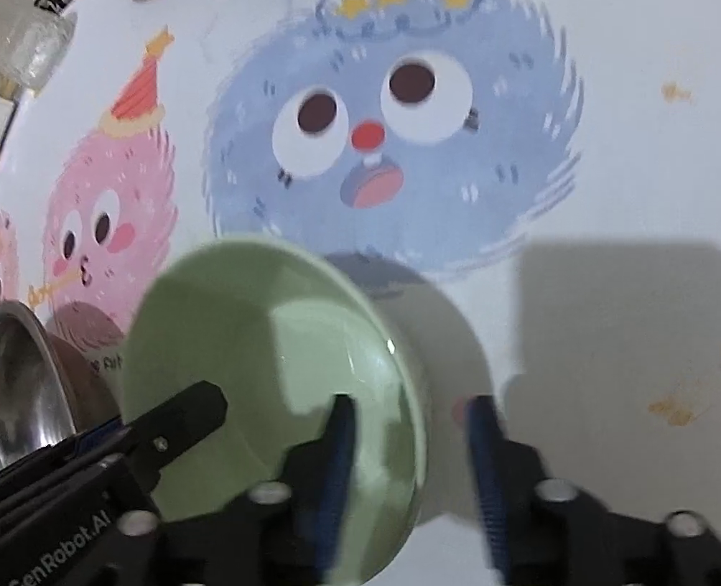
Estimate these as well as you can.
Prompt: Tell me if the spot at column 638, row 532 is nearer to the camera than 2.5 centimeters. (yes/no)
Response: no

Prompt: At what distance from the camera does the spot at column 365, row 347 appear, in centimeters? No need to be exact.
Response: 17 centimeters

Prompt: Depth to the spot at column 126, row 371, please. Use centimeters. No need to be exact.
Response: 15 centimeters

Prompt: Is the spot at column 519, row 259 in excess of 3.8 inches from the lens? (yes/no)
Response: yes

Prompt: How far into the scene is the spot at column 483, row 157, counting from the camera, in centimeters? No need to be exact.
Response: 16 centimeters

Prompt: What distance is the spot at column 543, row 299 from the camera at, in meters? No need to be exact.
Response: 0.15 meters

